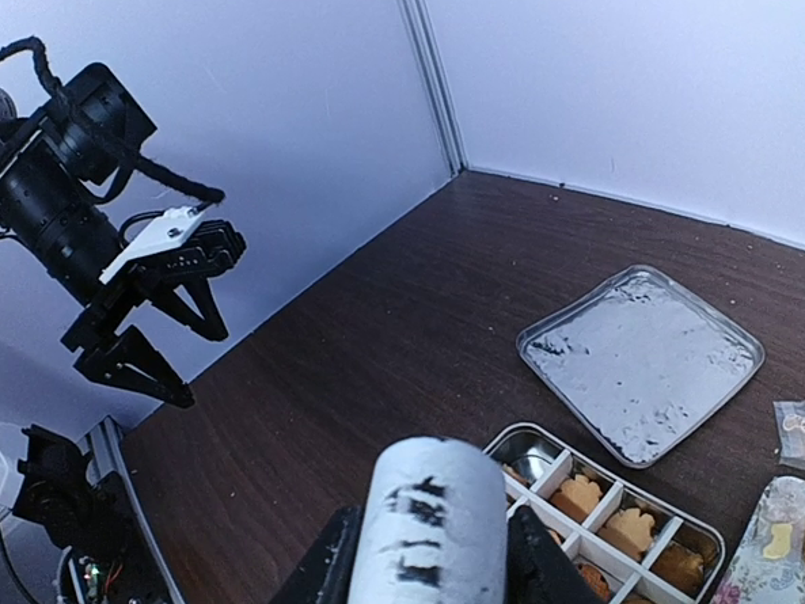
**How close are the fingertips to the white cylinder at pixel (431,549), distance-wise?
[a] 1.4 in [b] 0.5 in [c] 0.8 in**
[a]

